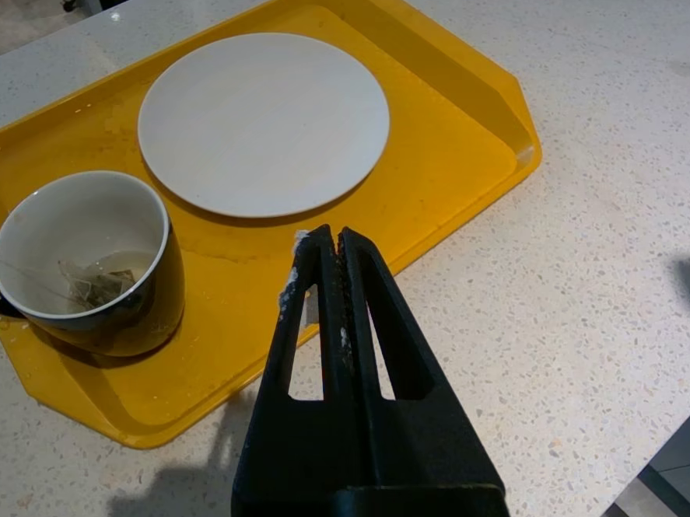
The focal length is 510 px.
<question>Does the tray near (467, 97) lie beyond 100 cm of the camera?</question>
<answer>Nope</answer>
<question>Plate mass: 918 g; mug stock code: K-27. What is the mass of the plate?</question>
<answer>The plate has a mass of 918 g.</answer>
<question>I'd like the distance from the camera to the surface at (278, 137). (Unit: centimetres)</question>
<answer>About 40.9 cm</answer>
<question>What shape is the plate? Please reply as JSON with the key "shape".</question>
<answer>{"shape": "round"}</answer>
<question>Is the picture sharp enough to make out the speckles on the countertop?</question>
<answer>Yes, the speckles on the countertop can be made out, though the image is a little soft.</answer>
<question>The surface at (629, 223) — depth? (Unit: centimetres)</question>
<answer>About 40.4 cm</answer>
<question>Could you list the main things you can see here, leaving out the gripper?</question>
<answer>Plate, mug, teabag, tray, countertop</answer>
